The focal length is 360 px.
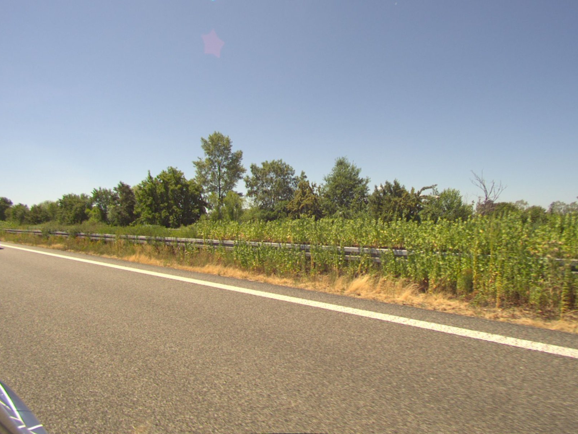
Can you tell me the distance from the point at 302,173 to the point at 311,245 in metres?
35.8

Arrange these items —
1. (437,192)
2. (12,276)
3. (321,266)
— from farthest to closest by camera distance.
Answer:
1. (437,192)
2. (12,276)
3. (321,266)

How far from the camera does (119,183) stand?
6761 centimetres

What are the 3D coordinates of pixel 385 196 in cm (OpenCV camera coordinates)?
(864, -178, 3196)

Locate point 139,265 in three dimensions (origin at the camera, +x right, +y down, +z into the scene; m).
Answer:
(-4.96, 1.56, 12.02)

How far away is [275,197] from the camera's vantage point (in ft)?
145

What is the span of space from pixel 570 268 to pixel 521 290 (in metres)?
0.77

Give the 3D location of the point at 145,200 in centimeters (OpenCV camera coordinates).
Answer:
(-2430, -272, 6132)

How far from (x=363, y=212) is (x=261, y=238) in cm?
2447

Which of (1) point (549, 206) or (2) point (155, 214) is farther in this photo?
(2) point (155, 214)

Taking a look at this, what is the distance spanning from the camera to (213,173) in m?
57.0

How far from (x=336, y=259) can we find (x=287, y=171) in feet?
119

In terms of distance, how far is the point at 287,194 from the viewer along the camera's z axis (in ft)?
145

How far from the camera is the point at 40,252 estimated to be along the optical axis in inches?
700

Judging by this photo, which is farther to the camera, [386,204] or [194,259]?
[386,204]

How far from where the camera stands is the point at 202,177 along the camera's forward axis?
58.9 m

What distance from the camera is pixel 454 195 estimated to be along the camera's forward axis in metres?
29.6

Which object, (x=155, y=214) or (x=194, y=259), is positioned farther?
(x=155, y=214)

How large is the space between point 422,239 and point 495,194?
25369 mm

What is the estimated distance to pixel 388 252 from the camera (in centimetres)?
794

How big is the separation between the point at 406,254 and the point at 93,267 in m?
9.61

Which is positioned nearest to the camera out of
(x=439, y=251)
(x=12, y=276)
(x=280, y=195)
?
(x=439, y=251)

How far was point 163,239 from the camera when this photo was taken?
568 inches
